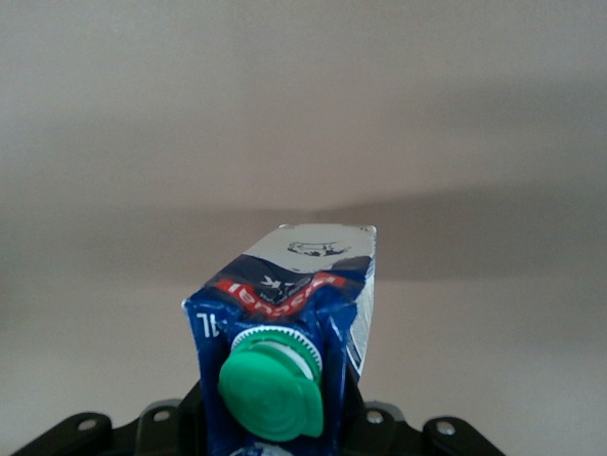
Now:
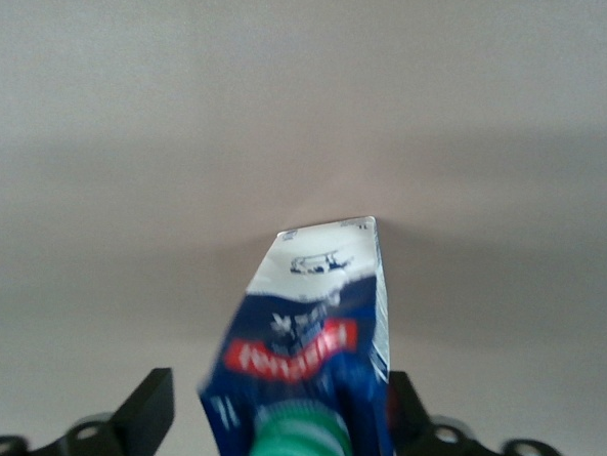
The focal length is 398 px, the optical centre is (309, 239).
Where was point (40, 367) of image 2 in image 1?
[107, 308]
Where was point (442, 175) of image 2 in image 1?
[447, 122]
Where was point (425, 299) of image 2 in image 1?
[435, 231]
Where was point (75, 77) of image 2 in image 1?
[129, 52]
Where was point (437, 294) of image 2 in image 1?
[445, 226]
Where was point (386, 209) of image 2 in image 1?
[400, 154]
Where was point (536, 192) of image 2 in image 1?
[529, 132]
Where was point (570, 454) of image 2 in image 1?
[561, 360]
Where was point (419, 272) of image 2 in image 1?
[429, 207]
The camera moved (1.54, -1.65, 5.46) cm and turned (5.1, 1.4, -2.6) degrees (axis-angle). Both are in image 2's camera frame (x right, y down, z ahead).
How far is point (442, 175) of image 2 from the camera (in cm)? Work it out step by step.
In image 1: (447, 122)
Lens distortion: small
Without the rotation = (447, 122) rotated by (-5.1, -1.4, 2.6) degrees = (438, 166)
Parallax in y = 166 - 175 = -9 px, too small to triangulate
Estimated depth: about 27.5 cm
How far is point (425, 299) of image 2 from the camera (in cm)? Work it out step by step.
In image 1: (435, 231)
Lens distortion: small
Without the rotation = (435, 231) rotated by (-5.1, -1.4, 2.6) degrees = (424, 272)
Parallax in y = 272 - 299 = -27 px
Pixels from centre = 272 - 239 = 33 px
Depth = (focal length * move down - pixels from centre * move ahead) / parallax = (398 * (-1.65) - 33 * 5.46) / (-27) = (-656.7 - 180.18) / (-27) = -836.88 / (-27) = 31.0 cm
